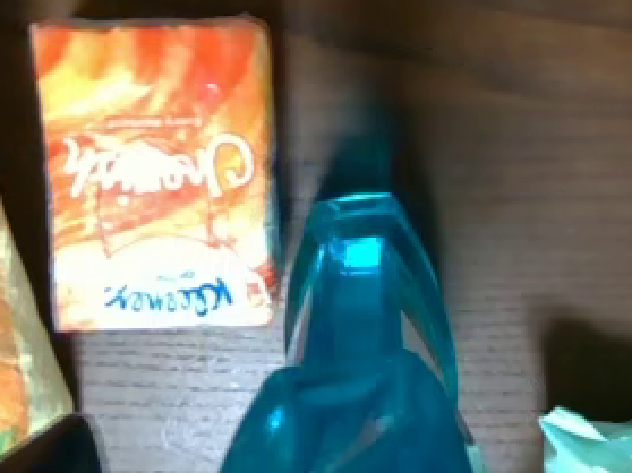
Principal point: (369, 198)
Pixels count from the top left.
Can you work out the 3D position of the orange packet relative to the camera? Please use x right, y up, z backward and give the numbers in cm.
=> (-4.7, 2.0, -16.2)
